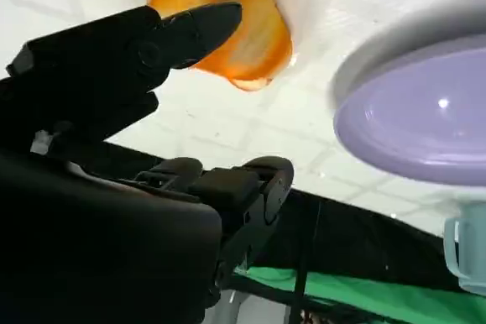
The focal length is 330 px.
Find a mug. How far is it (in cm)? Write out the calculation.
Location: (471, 253)
Edges: (470, 201), (470, 292)
Apparent size = 292 - 201 = 91 px
True size: about 11.1 cm
Distance from the camera = focal length * true size / apparent size = 330 * 11.1 / 91 = 40.3 cm
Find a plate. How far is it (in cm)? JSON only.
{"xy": [431, 114], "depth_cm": 26.6}
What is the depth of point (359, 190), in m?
0.454
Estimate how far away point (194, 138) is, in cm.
41.8
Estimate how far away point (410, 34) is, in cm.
20.4
